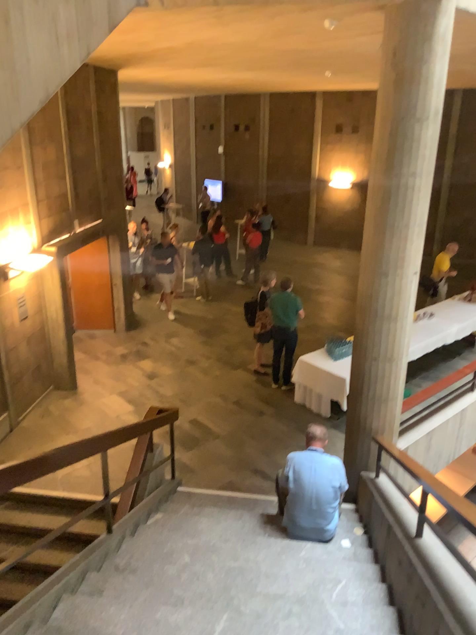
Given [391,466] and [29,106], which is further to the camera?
[391,466]

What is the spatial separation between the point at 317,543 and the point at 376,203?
2.93 meters

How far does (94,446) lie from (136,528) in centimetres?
147

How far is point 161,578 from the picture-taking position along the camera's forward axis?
3.51 metres

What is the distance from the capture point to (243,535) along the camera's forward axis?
14.8 ft

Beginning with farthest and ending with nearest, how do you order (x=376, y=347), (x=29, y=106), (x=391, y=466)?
(x=376, y=347) → (x=391, y=466) → (x=29, y=106)

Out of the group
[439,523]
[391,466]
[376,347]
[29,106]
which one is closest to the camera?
[439,523]

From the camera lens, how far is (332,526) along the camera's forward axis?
444cm

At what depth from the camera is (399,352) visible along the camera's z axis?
16.1 feet

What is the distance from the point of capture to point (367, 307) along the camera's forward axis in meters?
4.91

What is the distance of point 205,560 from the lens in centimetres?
388

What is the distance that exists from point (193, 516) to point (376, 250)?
2.92m

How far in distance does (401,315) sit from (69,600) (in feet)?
11.3

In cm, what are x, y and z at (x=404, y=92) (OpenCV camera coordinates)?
(136, -178, 428)

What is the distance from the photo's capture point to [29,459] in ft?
9.48

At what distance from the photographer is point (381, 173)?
4457 millimetres

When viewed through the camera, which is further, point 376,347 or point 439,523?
point 376,347

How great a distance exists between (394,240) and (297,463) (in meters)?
2.09

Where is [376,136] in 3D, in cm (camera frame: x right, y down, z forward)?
(117, -146, 440)

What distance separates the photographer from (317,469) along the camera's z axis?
437 cm

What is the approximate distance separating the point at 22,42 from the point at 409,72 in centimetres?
294

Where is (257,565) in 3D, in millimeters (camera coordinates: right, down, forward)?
(153, 1869, 3859)
